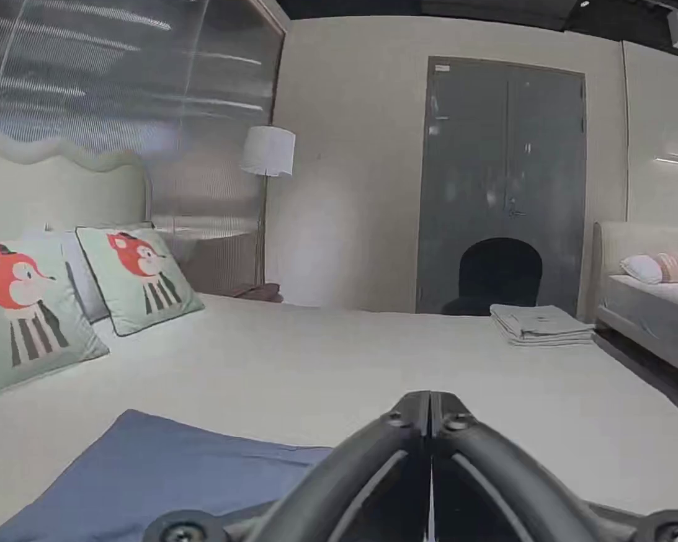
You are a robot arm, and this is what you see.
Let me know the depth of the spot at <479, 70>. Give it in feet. 8.3 ft.
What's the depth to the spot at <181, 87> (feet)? 6.1 ft.
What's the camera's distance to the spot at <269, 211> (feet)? 10.3 ft.
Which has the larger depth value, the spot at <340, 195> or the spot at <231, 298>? The spot at <340, 195>.
